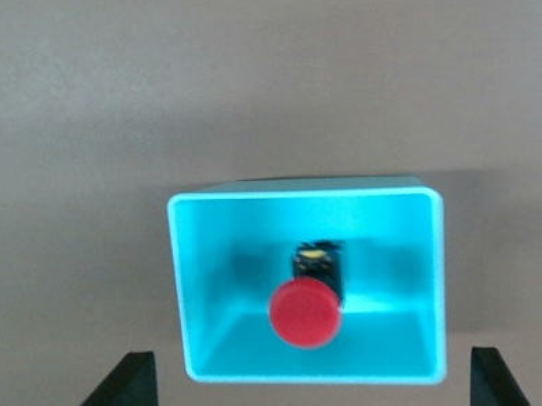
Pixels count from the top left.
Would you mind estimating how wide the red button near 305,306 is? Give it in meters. Looks like 0.036 m.
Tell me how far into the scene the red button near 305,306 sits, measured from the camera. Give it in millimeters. About 274 mm.
